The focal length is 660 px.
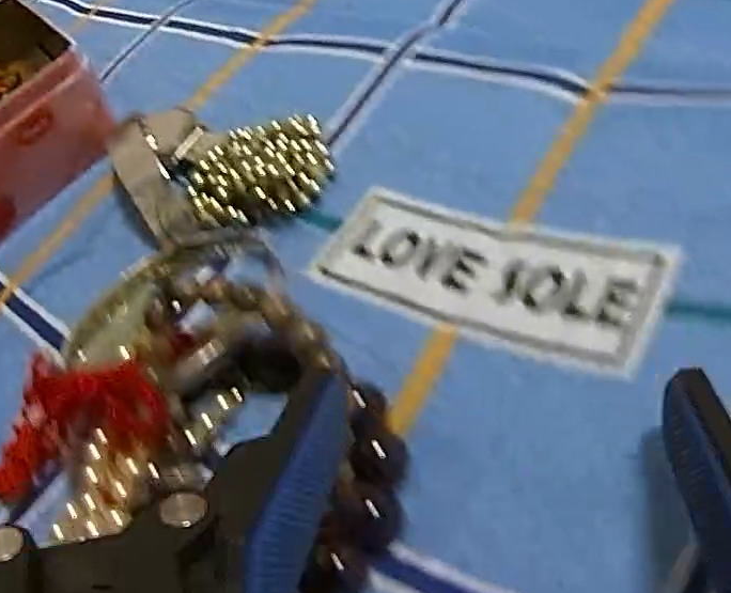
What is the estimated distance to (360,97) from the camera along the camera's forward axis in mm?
231

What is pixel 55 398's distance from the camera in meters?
0.147

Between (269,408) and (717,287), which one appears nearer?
(717,287)

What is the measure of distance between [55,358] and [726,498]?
191mm

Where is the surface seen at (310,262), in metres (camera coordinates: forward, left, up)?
(0.194, 0.016, 0.010)

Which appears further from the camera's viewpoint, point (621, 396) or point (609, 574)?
point (621, 396)

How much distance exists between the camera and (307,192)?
20.6cm

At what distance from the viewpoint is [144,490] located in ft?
0.472

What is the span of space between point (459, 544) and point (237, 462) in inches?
2.30

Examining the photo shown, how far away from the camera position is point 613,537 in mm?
116

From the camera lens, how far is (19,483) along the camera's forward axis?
0.166m

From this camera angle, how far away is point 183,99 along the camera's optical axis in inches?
10.53

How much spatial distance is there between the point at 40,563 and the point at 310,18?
0.256m

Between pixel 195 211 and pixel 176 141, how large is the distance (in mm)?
39

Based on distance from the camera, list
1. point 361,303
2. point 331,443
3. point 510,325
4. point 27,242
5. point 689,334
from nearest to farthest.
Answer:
point 331,443 < point 689,334 < point 510,325 < point 361,303 < point 27,242

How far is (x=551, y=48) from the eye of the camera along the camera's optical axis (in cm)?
21.6

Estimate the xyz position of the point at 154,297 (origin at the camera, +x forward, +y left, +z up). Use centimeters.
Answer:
(16.4, 5.5, -0.1)

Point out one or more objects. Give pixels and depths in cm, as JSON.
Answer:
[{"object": "metal cuff", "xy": [151, 170], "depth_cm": 21.2}]
